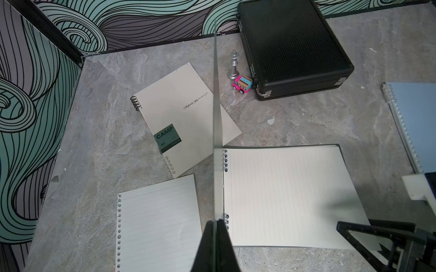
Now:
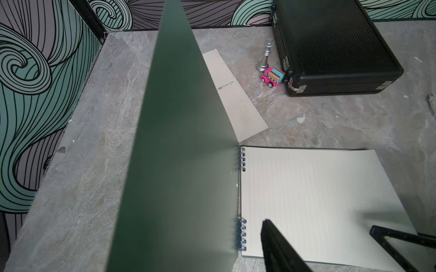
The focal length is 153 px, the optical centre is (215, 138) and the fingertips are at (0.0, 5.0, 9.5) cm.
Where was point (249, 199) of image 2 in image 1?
[231, 197]
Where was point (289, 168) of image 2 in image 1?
[263, 167]
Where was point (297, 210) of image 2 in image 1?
[272, 204]
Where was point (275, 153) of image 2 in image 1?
[250, 155]
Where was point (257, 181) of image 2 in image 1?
[236, 181]
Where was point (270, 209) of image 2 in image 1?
[249, 204]
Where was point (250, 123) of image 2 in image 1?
[224, 131]
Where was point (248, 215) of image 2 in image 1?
[231, 211]
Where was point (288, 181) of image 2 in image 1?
[263, 178]
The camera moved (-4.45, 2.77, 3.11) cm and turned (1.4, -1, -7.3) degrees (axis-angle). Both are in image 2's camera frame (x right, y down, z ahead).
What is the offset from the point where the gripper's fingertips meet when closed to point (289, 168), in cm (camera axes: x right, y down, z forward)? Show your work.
In image 1: (263, 167)
Lens distortion: small
With the camera's turn undone = (263, 167) rotated by (-1.4, 1, 7.3) degrees = (262, 177)
Shift in x = 262 - 289 = -27 px
Pixels from centre = 262 - 215 = 47 px
Depth = (focal length * move right - pixels from centre * move ahead) / shift = (153 * (-4.45) - 47 * 3.11) / (-27) = (-680.85 - 146.17) / (-27) = -827.02 / (-27) = 30.6 cm
Right of the camera ≈ 14.9 cm
Down from the camera ≈ 5.6 cm
Offset = (right, down, depth) - fingertips = (14.9, 5.6, 30.6) - (0.0, 5.0, 9.5) = (14.9, 0.6, 21.1) cm
If I closed now, would that point be between the fingertips? no
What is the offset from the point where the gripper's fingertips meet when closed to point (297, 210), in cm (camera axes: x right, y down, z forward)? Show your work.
In image 1: (272, 204)
Lens distortion: small
With the camera's turn undone = (272, 204) rotated by (-1.4, 1, 7.3) degrees = (266, 216)
Shift in x = 266 - 297 = -31 px
Pixels from centre = 266 - 215 = 51 px
Depth = (focal length * move right - pixels from centre * move ahead) / shift = (153 * (-4.45) - 51 * 3.11) / (-31) = (-680.85 - 158.61) / (-31) = -839.46 / (-31) = 27.1 cm
Right of the camera ≈ 14.6 cm
Down from the camera ≈ 12.0 cm
Offset = (right, down, depth) - fingertips = (14.6, 12.0, 27.1) - (0.0, 5.0, 9.5) = (14.6, 7.0, 17.6) cm
If I closed now, would that point be between the fingertips? no
